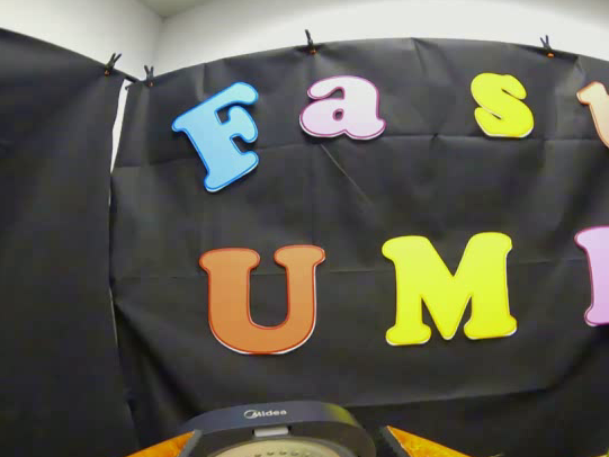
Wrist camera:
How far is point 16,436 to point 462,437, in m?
1.099 metres
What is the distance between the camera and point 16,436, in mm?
488 millimetres
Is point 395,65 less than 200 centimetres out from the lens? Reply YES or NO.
YES
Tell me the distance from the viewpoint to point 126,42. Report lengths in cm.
129.5 centimetres
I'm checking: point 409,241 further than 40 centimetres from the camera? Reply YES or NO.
YES
